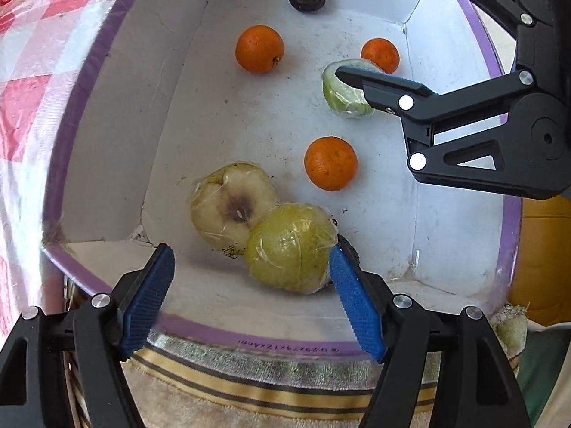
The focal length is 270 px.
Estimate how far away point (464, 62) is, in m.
0.147
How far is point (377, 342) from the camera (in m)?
0.061
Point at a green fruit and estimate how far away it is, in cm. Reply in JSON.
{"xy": [289, 246], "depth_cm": 15.0}
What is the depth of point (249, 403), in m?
0.088
